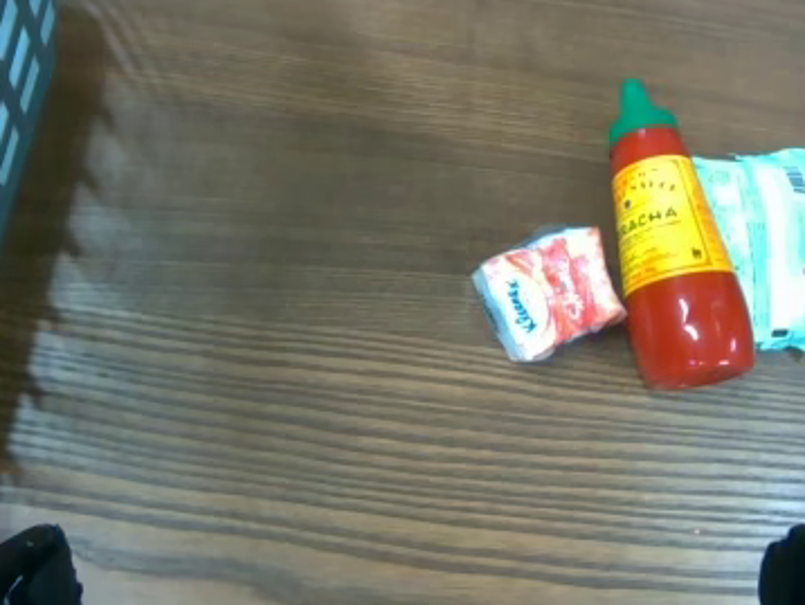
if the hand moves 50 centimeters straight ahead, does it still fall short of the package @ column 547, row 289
No.
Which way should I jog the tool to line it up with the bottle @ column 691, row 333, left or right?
The bottle @ column 691, row 333 is positioned to the gripper's right.
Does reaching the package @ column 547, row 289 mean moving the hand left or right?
To reach the package @ column 547, row 289, the hand has to go right.
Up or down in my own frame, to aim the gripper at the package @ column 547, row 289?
In the gripper's own frame, pointing straight at the package @ column 547, row 289 requires the gripper to move down.
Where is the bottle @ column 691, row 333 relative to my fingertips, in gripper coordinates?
Using the gripper's own axes, the move from the fingertips to the bottle @ column 691, row 333 is 12.9 centimeters to the right, 9.8 centimeters down and 24.6 centimeters forward.
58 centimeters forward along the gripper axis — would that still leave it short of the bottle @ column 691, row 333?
No.
